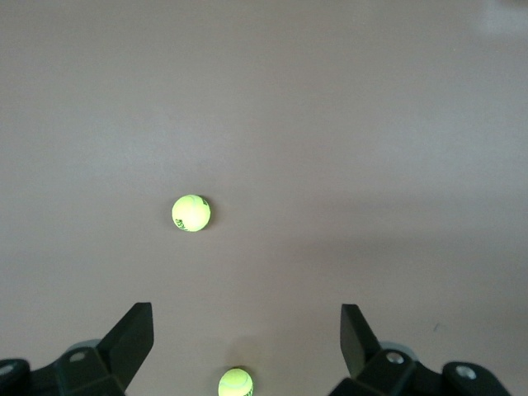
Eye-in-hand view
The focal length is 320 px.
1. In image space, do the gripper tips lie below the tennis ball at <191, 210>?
Yes.
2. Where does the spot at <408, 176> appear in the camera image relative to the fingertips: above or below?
The spot at <408, 176> appears above the fingertips in the camera image.
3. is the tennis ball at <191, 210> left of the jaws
Yes
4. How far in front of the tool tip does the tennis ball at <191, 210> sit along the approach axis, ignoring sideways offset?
Looks like 40.4 cm.
